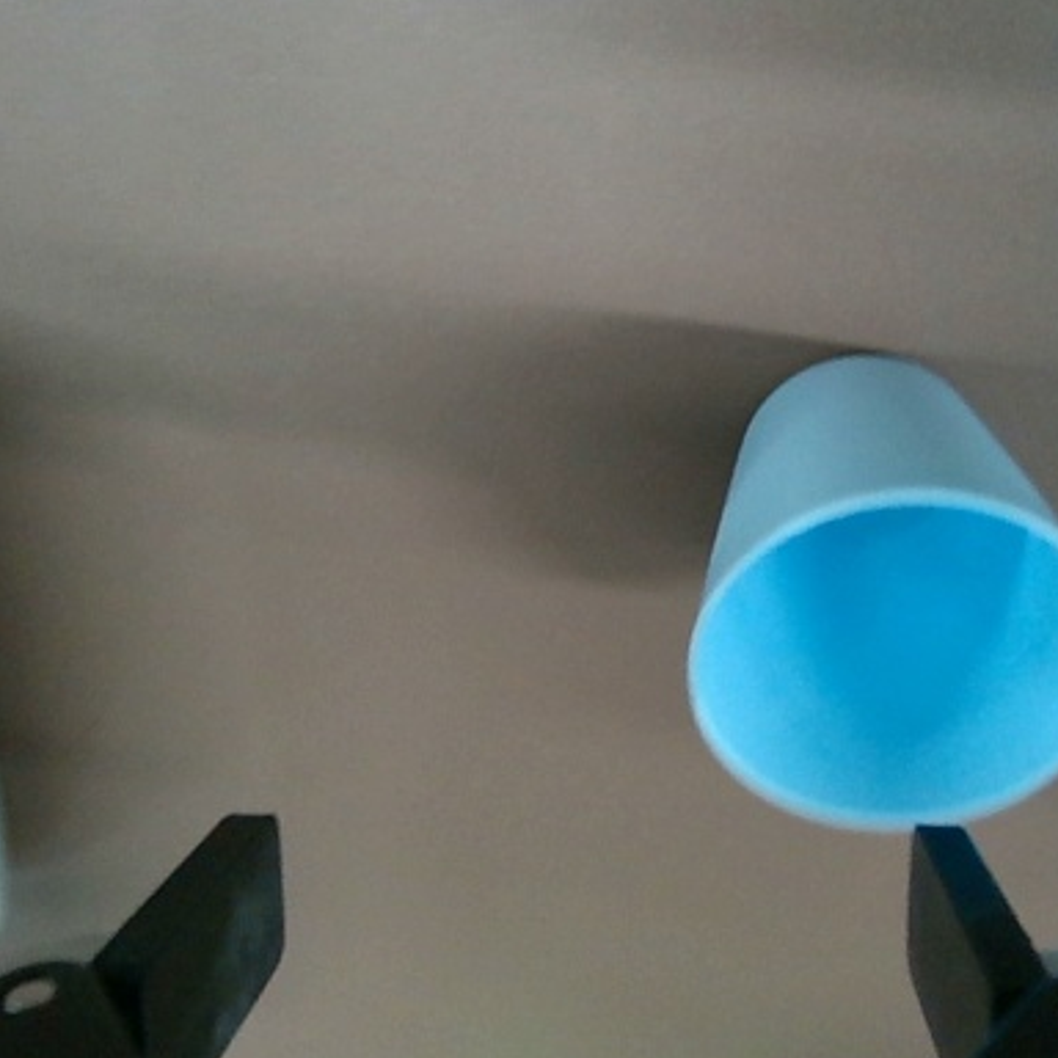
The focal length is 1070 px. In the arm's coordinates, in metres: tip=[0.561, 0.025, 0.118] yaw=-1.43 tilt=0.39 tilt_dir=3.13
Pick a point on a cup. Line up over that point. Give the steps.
Cup: at (905, 659)
Going straight down, the gripper lands at: (649, 508)
Gap right in the picture ≈ 0.059 m
Gap up in the picture ≈ -0.015 m
Picture right, in the arm's axes = (cos(yaw), sin(yaw)) = (cos(-1.43), sin(-1.43)) = (0.140, -0.990)
Picture up, in the arm's axes = (-sin(yaw), cos(yaw)) = (0.990, 0.140)
Move = gap right · picture right + gap up · picture up = 0.059 · (0.140, -0.990) + (-0.015) · (0.990, 0.140) = (-0.007, -0.061) m
Goal = tip + move = (0.561, 0.025) + (-0.007, -0.061) = (0.554, -0.036) m
Distance to move = √((-0.007)² + (-0.061)²) = 0.061 m
Already lined up (within 0.02 m)? 0.061 ≥ 0.02, so no
